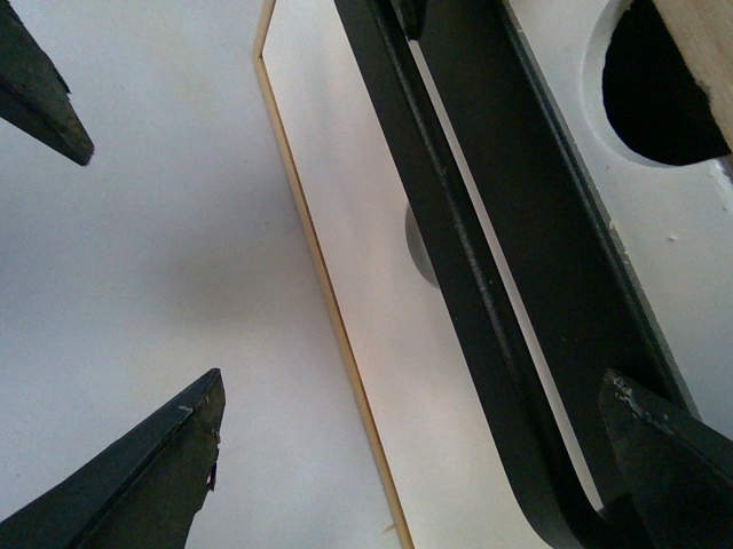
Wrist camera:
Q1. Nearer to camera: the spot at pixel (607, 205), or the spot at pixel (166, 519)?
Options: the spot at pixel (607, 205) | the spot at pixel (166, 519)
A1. the spot at pixel (166, 519)

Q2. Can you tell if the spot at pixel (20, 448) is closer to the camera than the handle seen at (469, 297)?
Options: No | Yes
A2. No

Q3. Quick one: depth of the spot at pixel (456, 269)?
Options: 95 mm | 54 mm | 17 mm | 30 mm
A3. 95 mm

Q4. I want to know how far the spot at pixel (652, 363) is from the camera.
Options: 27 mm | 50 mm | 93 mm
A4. 93 mm

